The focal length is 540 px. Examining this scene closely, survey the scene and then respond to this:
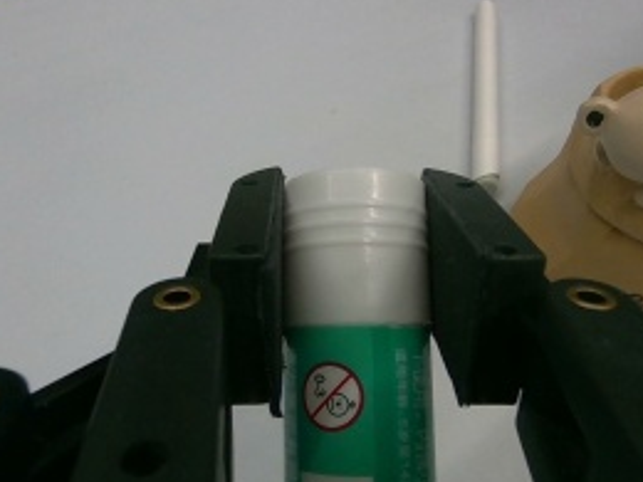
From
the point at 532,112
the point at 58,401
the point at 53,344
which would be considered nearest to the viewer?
the point at 58,401

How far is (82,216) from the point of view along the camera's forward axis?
236 mm

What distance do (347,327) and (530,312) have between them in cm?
2.7

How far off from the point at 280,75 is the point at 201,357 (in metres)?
0.254

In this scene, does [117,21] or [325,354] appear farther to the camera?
[117,21]

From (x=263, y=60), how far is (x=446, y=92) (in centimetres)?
10.3

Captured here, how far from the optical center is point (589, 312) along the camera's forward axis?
0.233ft

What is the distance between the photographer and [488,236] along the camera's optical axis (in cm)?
8.0

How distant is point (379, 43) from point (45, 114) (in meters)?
0.187

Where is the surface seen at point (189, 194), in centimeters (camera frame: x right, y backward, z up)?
(-6.0, -24.5, 2.1)

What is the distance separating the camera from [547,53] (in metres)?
0.308

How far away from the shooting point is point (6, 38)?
0.313 m

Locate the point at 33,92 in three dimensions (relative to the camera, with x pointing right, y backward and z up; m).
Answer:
(-0.155, -0.285, 0.080)

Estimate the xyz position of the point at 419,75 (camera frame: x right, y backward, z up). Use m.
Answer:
(0.054, -0.295, 0.091)

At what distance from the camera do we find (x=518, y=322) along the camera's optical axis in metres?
0.078

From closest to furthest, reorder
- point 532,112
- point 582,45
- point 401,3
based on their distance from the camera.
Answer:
point 532,112
point 582,45
point 401,3

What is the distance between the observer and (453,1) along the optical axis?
0.338 meters

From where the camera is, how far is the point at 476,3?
337mm

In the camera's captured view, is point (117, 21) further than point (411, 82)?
Yes

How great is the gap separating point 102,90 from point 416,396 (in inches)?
10.38

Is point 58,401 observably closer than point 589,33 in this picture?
Yes

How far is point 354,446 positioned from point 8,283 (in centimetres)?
19.1

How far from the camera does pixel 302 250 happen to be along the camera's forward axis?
0.091 meters
